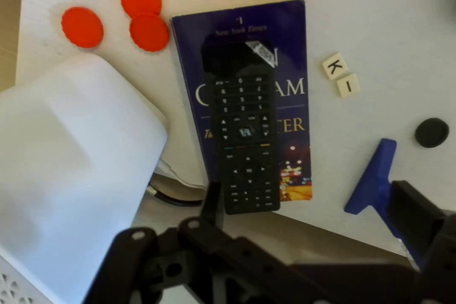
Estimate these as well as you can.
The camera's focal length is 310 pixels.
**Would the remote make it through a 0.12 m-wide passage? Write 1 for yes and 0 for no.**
1

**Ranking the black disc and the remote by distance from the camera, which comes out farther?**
Between the remote and the black disc, the one that lies farther from the camera is the black disc.

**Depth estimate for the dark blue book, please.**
The distance between the lens and the dark blue book is 0.242 m.

